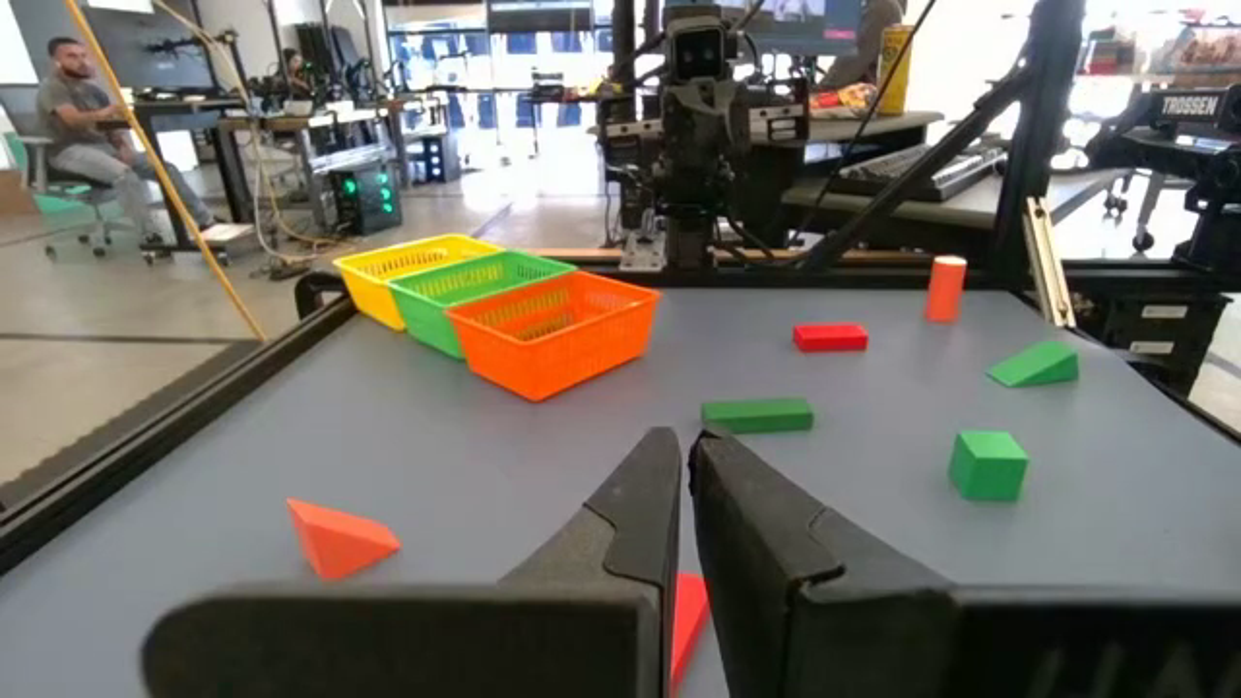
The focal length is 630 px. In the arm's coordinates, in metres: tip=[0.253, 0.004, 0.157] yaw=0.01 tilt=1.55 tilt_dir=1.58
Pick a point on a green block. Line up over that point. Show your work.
Green block: at (989, 456)
Where the gripper would land: below the image
Error right in the image ≈ 0.190 m
Error up in the image ≈ 0.212 m
Image right, in the arm's axes = (cos(yaw), sin(yaw)) = (cos(0.01), sin(0.01)) = (1.000, 0.010)
Image up, in the arm's axes = (-sin(yaw), cos(yaw)) = (-0.010, 1.000)
Move = error right × image right + error up × image up = 0.190 × (1.000, 0.010) + 0.212 × (-0.010, 1.000) = (0.188, 0.214) m
Target = tip + move = (0.253, 0.004) + (0.188, 0.214) = (0.441, 0.218) m
Length of the move = √(0.188² + 0.214²) = 0.285 m
Lined up before moving (within 0.02 m)? 0.285 ≥ 0.02, so no
